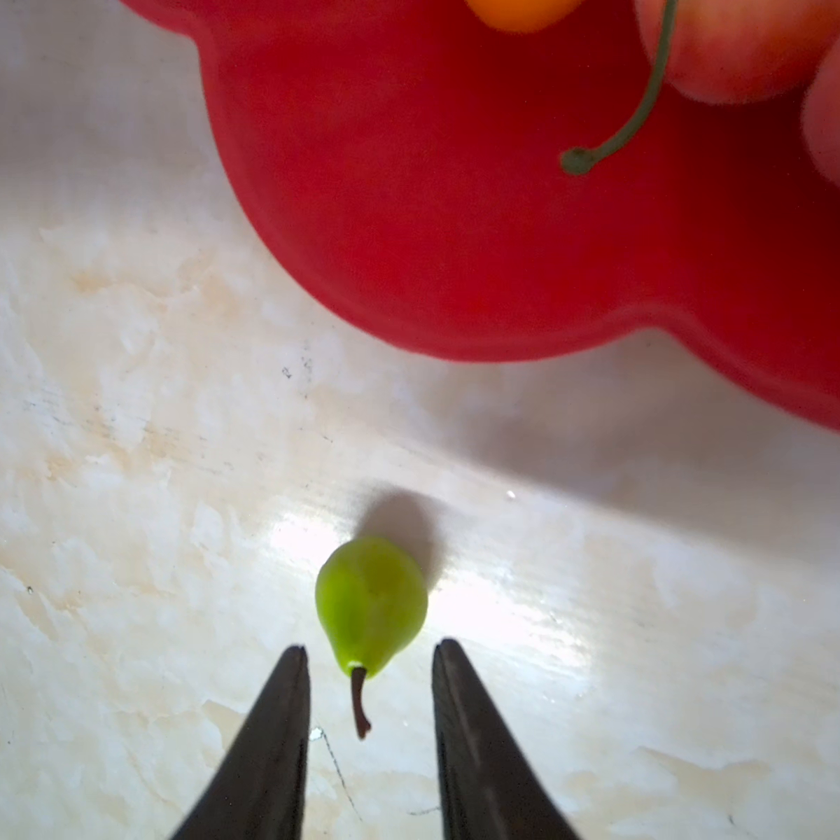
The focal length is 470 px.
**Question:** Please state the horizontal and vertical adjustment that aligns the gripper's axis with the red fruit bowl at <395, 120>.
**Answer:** Right by 1 centimeter, then up by 9 centimeters

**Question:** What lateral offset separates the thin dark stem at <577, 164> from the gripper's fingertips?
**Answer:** Right by 3 centimeters

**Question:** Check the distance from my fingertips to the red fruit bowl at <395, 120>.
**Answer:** Roughly 10 centimeters

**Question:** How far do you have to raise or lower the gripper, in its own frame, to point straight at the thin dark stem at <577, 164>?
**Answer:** Up by 9 centimeters

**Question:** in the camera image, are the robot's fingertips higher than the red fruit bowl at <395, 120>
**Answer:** No

